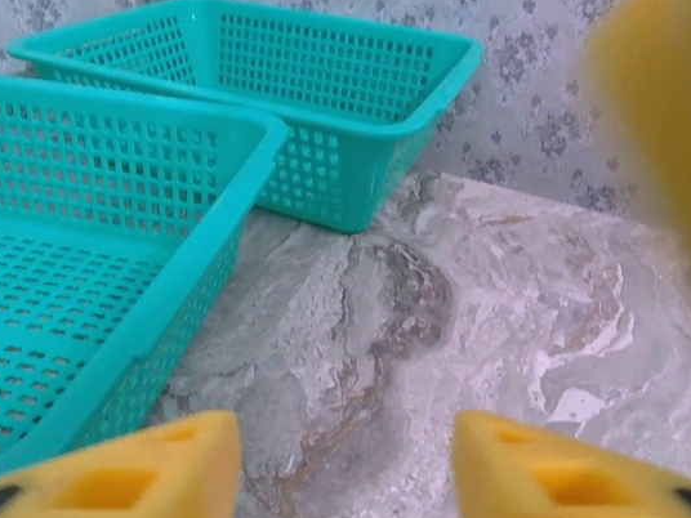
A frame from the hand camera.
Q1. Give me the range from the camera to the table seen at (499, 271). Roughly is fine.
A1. Somewhere near 37 centimeters.

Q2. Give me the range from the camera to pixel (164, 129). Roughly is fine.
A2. Somewhere near 32 centimeters.

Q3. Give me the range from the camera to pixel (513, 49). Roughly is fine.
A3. Somewhere near 48 centimeters.

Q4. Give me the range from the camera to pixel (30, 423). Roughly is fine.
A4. Somewhere near 25 centimeters.

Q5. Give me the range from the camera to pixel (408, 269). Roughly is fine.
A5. Somewhere near 37 centimeters.

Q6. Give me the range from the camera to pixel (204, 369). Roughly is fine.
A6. Somewhere near 29 centimeters.

